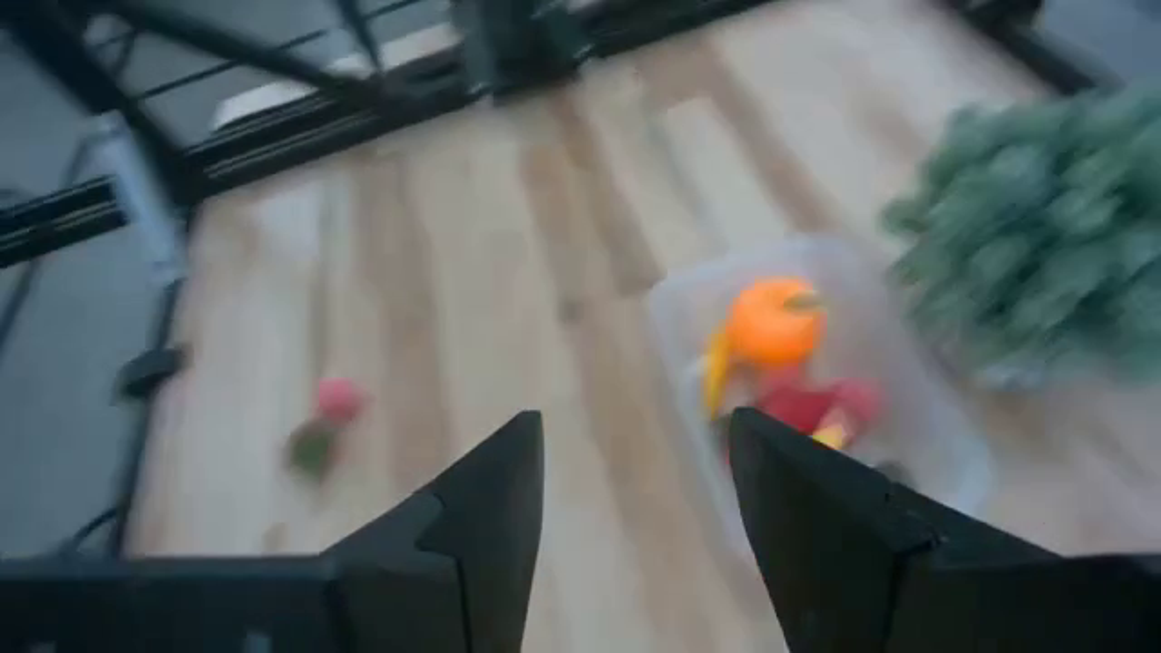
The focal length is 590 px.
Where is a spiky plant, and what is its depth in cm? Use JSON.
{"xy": [1025, 218], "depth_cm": 25.2}
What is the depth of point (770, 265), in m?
0.410
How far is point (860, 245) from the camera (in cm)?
40.5
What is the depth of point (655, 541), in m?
0.325
